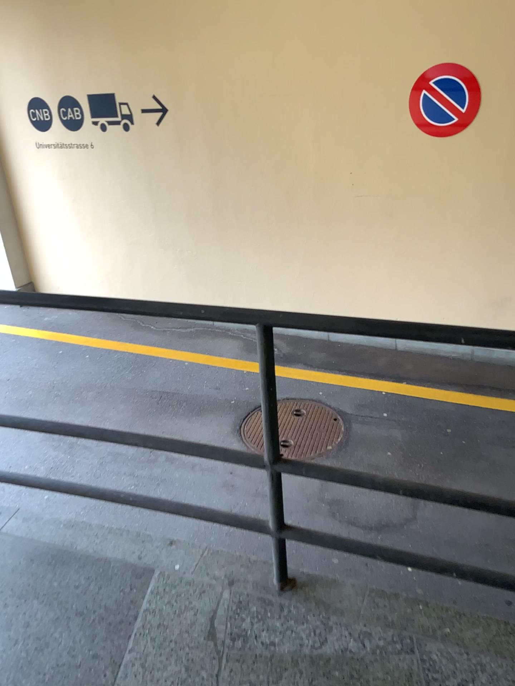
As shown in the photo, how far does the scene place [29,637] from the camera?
65.4 inches

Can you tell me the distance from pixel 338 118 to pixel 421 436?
2518 millimetres

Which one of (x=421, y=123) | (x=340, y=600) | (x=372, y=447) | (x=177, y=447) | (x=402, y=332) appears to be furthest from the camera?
(x=421, y=123)

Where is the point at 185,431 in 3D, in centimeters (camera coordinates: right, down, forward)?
(-53, 71, 419)

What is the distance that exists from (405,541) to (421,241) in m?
2.49

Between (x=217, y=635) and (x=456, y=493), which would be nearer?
(x=456, y=493)

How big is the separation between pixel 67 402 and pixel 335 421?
85.6 inches

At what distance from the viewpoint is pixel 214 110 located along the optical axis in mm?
4906

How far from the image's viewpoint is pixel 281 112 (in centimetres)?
464

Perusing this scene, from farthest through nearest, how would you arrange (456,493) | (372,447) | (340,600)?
(372,447), (340,600), (456,493)

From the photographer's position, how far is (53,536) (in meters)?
2.04

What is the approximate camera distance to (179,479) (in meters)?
3.47

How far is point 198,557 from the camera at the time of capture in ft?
6.27

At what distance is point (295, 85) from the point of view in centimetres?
450

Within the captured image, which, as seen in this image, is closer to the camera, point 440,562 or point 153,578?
point 440,562

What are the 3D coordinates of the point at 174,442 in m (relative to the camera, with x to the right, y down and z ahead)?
(-0.24, 0.31, 1.63)

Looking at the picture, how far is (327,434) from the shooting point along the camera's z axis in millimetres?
3982

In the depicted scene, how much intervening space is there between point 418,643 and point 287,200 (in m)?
3.96

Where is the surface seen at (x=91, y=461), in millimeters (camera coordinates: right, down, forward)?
(-1093, 830, 3750)

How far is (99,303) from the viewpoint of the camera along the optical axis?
158 centimetres

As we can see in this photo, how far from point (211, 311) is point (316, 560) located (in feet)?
5.22

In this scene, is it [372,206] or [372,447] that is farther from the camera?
[372,206]

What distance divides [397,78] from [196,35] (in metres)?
1.71
